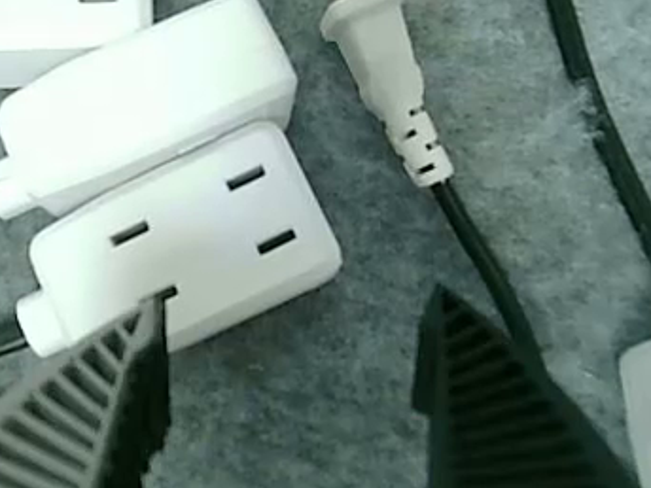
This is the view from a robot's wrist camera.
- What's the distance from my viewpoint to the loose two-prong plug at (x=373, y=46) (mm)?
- The estimated depth of the loose two-prong plug at (x=373, y=46) from the camera is 134 mm.
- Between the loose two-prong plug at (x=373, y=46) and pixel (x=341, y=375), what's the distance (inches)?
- Measured point to point, the loose two-prong plug at (x=373, y=46) and pixel (x=341, y=375) are 2.1 in apart.
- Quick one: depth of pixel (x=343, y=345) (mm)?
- Pixel (x=343, y=345) appears at a camera distance of 143 mm.
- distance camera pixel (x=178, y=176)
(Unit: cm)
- The distance from the camera to pixel (x=178, y=176) is 12.5 cm.
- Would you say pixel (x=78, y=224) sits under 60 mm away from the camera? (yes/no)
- No
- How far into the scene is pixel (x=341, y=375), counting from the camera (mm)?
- Relative to the camera, pixel (x=341, y=375) sits at a depth of 143 mm.
